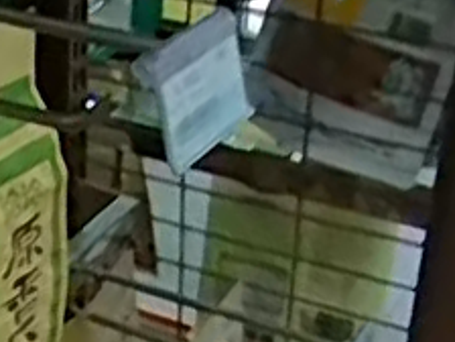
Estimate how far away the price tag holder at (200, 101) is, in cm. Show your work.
Edges: (224, 8), (177, 174)
Real size ≈ 5.0 cm
Size in pixels = √((224 - 177)² + (174 - 8)²) = 173 px
Focal length ≈ 1140 px
Distance = focal length · real size / size in pixels = 1140 · 5.0 / 173 = 32.9 cm
